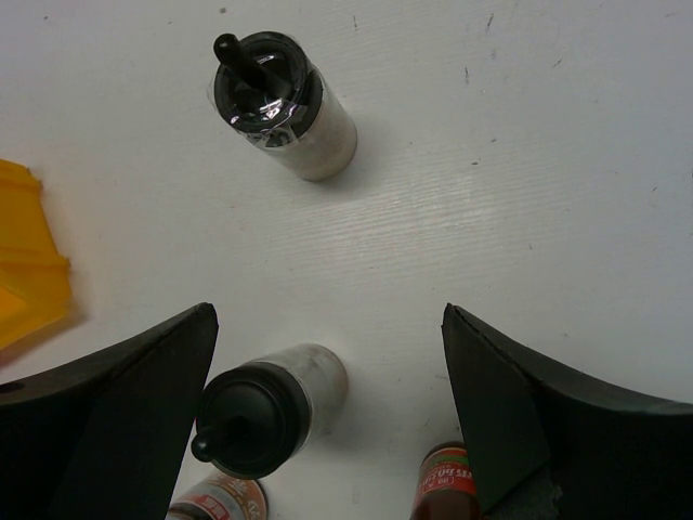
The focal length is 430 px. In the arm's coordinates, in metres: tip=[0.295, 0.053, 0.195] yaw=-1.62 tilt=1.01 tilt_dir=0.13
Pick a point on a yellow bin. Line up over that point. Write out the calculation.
Yellow bin: at (35, 284)
Going straight down, the gripper lands at: (403, 311)
Error right in the image ≈ -0.317 m
Error up in the image ≈ 0.020 m
Image right, in the arm's axes = (cos(yaw), sin(yaw)) = (cos(-1.62), sin(-1.62)) = (-0.049, -0.999)
Image up, in the arm's axes = (-sin(yaw), cos(yaw)) = (0.999, -0.049)
Move = error right × image right + error up × image up = -0.317 × (-0.049, -0.999) + 0.020 × (0.999, -0.049) = (0.036, 0.316) m
Target = tip + move = (0.295, 0.053) + (0.036, 0.316) = (0.331, 0.369) m
Distance to move = √(0.036² + 0.316²) = 0.318 m
Already lined up (within 0.02 m)? 0.318 ≥ 0.02, so no
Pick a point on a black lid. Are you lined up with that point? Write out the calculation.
Black lid: at (253, 416)
Going straight down, the gripper lands at: (403, 311)
Error right in the image ≈ -0.065 m
Error up in the image ≈ -0.057 m
Image right, in the arm's axes = (cos(yaw), sin(yaw)) = (cos(-1.62), sin(-1.62)) = (-0.049, -0.999)
Image up, in the arm's axes = (-sin(yaw), cos(yaw)) = (0.999, -0.049)
Move = error right × image right + error up × image up = -0.065 × (-0.049, -0.999) + (-0.057) × (0.999, -0.049) = (-0.054, 0.068) m
Target = tip + move = (0.295, 0.053) + (-0.054, 0.068) = (0.241, 0.121) m
Distance to move = √((-0.054)² + 0.068²) = 0.087 m
Lined up (within 0.02 m)? 0.087 ≥ 0.02, so no
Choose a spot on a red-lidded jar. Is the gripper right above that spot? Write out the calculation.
Red-lidded jar: at (446, 493)
Going straight down, the gripper lands at: (403, 311)
Error right in the image ≈ 0.035 m
Error up in the image ≈ -0.098 m
Image right, in the arm's axes = (cos(yaw), sin(yaw)) = (cos(-1.62), sin(-1.62)) = (-0.049, -0.999)
Image up, in the arm's axes = (-sin(yaw), cos(yaw)) = (0.999, -0.049)
Move = error right × image right + error up × image up = 0.035 × (-0.049, -0.999) + (-0.098) × (0.999, -0.049) = (-0.100, -0.030) m
Target = tip + move = (0.295, 0.053) + (-0.100, -0.030) = (0.195, 0.023) m
Distance to move = √((-0.100)² + (-0.030)²) = 0.104 m
Lined up (within 0.02 m)? 0.104 ≥ 0.02, so no
